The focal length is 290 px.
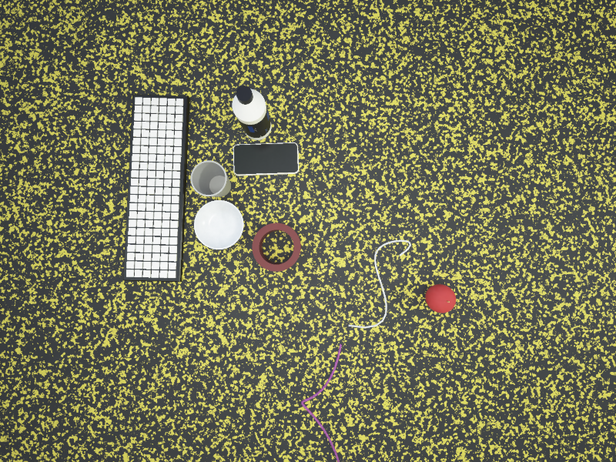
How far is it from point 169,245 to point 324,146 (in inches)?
16.80

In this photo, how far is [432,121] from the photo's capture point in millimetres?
698

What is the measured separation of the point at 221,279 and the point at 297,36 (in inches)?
24.05

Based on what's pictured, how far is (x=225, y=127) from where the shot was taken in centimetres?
69.3

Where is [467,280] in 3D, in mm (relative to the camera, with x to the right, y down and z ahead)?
(374, 117, 684)

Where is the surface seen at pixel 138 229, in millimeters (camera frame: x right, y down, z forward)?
(-386, -3, 664)

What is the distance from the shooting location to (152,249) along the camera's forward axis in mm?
663

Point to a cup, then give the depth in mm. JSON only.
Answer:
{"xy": [210, 179], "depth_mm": 681}

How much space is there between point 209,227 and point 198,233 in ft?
0.11

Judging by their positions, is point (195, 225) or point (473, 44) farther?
point (473, 44)

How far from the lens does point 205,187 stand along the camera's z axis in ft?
2.16

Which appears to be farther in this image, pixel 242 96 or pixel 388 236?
pixel 388 236

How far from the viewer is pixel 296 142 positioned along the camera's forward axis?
2.274 ft

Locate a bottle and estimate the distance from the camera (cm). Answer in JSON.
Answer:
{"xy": [252, 112], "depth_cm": 57.2}

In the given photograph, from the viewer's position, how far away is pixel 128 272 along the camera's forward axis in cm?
66.0

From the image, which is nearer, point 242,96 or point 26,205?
point 242,96

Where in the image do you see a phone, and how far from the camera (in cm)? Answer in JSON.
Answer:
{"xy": [266, 159], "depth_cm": 68.2}

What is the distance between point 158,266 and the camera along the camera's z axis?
0.66m

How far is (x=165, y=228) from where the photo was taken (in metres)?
0.67

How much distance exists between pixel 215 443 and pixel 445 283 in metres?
0.65

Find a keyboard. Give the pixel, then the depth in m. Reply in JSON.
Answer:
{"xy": [156, 189], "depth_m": 0.668}
